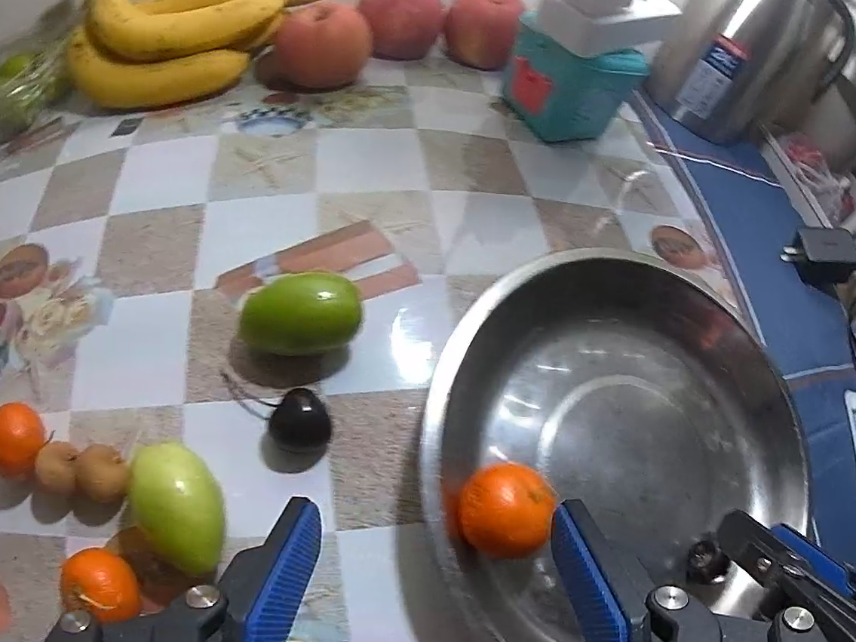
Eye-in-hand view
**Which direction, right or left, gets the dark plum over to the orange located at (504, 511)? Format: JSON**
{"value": "right"}

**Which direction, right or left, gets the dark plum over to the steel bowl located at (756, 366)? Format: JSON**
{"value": "right"}

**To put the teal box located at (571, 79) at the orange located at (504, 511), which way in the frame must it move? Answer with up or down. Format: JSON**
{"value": "down"}

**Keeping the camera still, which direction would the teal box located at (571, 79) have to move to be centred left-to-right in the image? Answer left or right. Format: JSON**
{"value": "left"}

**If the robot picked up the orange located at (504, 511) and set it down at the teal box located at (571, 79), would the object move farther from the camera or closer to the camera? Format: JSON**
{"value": "farther"}

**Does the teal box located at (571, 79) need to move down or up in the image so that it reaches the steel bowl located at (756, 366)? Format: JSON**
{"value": "down"}

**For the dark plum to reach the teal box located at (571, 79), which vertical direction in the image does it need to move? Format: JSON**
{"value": "up"}

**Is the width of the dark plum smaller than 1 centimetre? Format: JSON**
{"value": false}

